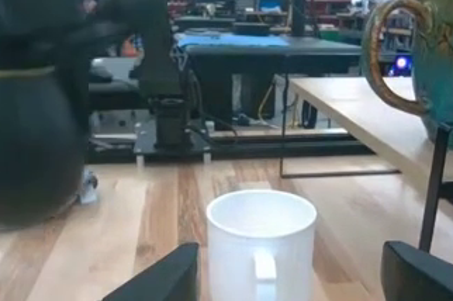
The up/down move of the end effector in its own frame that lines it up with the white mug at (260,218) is 5 inches down.
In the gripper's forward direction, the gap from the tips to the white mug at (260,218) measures 10 inches.
